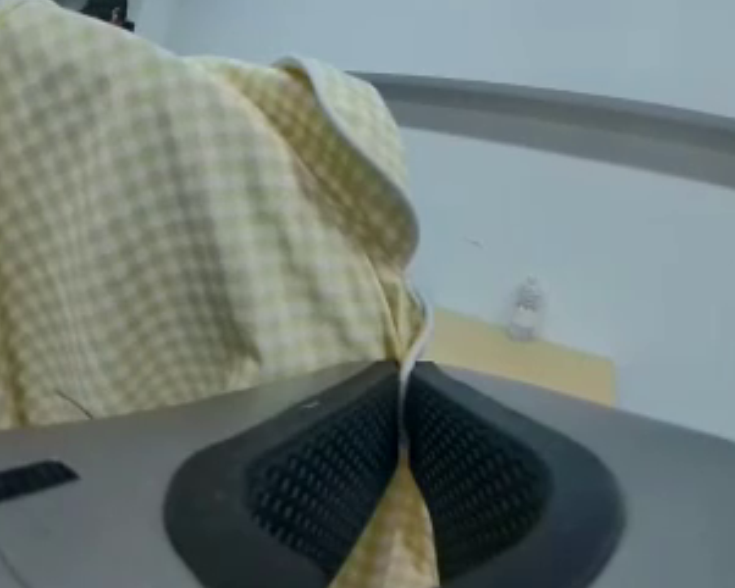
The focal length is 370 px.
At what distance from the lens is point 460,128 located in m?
1.083

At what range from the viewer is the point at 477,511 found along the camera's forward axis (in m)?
0.087

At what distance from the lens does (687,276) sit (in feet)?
2.647

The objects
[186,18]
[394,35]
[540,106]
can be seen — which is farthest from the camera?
[186,18]

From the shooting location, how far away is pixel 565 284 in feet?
3.315

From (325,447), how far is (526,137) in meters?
1.123

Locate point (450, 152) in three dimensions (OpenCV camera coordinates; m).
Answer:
(0.269, -0.454, 1.122)

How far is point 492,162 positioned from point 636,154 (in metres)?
0.433

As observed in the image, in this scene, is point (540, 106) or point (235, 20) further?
point (235, 20)

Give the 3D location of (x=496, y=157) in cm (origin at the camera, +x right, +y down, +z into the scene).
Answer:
(39.9, -41.0, 103.9)

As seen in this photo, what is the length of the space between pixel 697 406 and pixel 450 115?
1181 mm

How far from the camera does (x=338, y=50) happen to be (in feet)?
3.903

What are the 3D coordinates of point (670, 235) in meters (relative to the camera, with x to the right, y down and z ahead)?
(0.813, -0.111, 0.809)

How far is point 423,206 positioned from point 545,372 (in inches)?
25.45

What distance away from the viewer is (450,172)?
1.137 meters

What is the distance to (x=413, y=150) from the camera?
47.02 inches

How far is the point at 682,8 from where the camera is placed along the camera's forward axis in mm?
561

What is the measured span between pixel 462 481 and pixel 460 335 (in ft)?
3.517

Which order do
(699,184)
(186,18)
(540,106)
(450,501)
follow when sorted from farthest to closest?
(186,18) → (540,106) → (699,184) → (450,501)

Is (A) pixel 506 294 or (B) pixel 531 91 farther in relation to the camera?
(A) pixel 506 294

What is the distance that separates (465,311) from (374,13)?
3.635ft

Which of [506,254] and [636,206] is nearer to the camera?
[636,206]

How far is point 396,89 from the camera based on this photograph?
3.843ft
